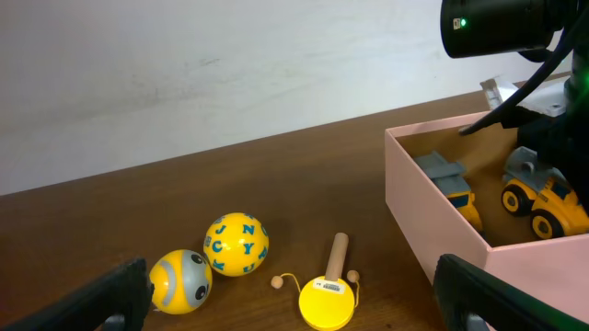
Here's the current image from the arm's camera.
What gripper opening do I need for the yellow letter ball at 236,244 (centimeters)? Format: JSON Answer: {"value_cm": 6.1}
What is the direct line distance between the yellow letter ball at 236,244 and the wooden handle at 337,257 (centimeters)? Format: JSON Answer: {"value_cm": 10.1}
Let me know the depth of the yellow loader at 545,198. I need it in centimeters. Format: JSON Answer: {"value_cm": 26.1}
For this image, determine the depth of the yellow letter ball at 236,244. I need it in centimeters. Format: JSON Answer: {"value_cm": 28.0}
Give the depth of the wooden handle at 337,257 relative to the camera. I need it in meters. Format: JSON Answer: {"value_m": 0.299}
